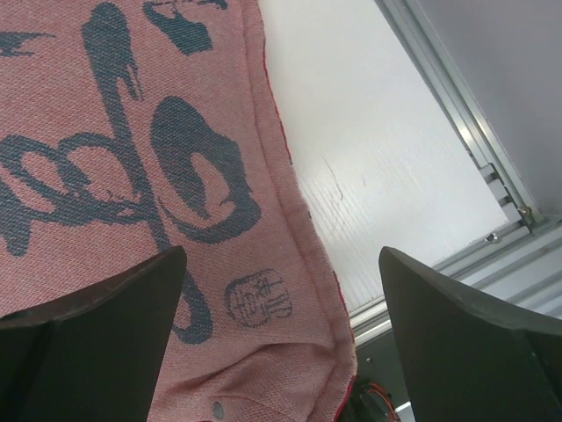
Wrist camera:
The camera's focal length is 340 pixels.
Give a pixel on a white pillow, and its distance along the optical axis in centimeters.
The camera can't see the white pillow from here.

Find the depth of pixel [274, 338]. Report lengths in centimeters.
23.9 centimeters

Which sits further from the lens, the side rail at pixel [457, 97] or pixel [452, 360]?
the side rail at pixel [457, 97]

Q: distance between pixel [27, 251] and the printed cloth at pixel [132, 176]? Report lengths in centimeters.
7.1 centimeters

